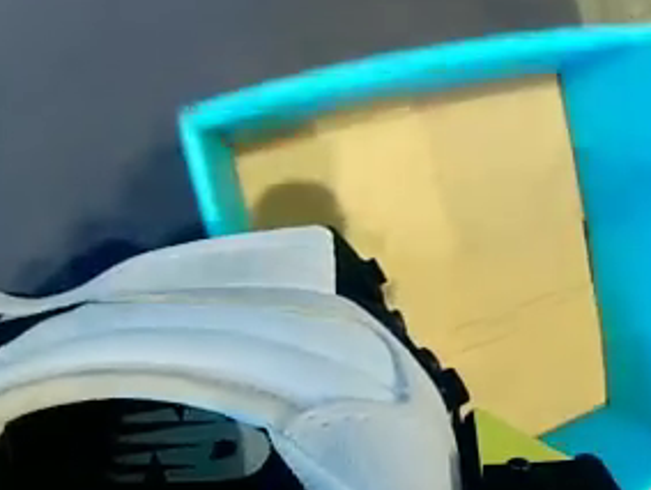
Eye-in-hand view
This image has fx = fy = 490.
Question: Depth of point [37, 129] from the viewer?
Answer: The camera is 34.9 centimetres from point [37, 129].

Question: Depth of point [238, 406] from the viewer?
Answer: The camera is 8.4 centimetres from point [238, 406].

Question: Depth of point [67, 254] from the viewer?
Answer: The camera is 36.8 centimetres from point [67, 254].

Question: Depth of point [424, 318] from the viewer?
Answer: The camera is 40.2 centimetres from point [424, 318].

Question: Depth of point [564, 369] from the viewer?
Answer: The camera is 42.4 centimetres from point [564, 369].

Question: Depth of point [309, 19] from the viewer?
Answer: The camera is 35.7 centimetres from point [309, 19].

